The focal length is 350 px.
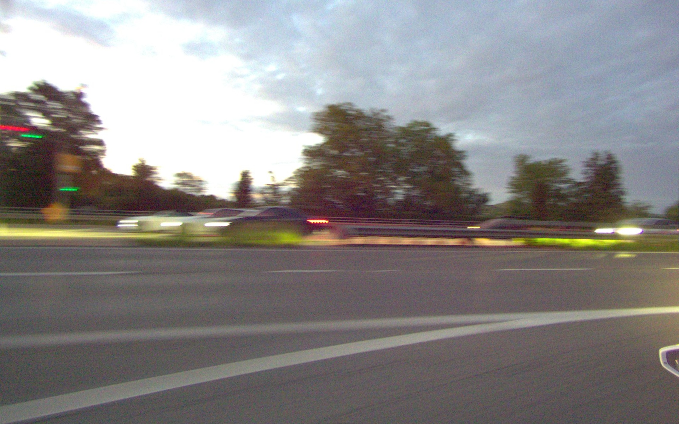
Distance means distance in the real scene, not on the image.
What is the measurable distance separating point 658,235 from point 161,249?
21408 mm

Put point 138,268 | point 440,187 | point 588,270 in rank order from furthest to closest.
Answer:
point 440,187
point 588,270
point 138,268

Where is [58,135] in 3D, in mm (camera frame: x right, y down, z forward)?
(-21496, -5756, 26345)

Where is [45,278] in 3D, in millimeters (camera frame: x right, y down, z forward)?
(-5283, 1101, 6210)

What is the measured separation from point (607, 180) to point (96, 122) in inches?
2325

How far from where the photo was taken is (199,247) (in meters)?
10.8

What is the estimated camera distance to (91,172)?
28.9 meters

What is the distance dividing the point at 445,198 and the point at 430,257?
85.2ft

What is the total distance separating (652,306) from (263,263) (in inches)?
299

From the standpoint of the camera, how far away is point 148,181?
123 feet

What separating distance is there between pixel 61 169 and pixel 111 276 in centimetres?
2876

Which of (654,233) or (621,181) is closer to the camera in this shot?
(654,233)

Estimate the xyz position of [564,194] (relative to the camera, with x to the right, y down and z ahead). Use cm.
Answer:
(3079, -271, 4811)

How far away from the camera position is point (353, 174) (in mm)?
34397

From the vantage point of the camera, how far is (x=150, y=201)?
36978 mm

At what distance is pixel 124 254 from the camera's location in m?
9.08

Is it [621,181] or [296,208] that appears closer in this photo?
[296,208]

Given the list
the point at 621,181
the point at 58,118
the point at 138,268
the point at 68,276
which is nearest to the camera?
the point at 68,276

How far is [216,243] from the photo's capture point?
12067 millimetres

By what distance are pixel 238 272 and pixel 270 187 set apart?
110ft

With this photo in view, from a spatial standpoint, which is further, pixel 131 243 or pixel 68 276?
pixel 131 243

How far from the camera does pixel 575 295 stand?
6317mm

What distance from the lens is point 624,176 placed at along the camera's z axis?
46675mm
